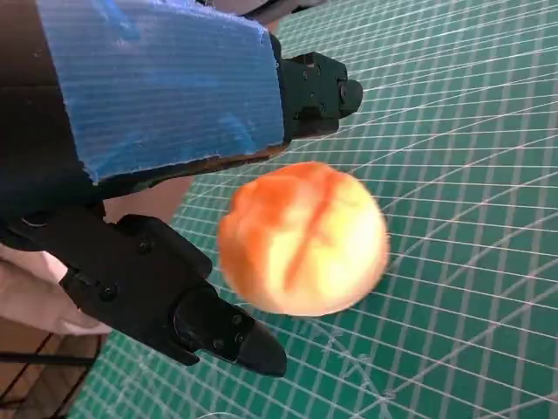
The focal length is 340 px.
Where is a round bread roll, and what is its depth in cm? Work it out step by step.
Pixel: (302, 233)
Opposite edges: (221, 254), (386, 226)
Span in the image = √((386 - 221)² + (254 - 226)²) = 167 px
True span ≈ 7.2 cm
Distance from the camera = focal length × true span / span in the image = 340 × 7.2 / 167 = 14.7 cm
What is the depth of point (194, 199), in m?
0.261
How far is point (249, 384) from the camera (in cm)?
16.1
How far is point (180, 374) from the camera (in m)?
0.185
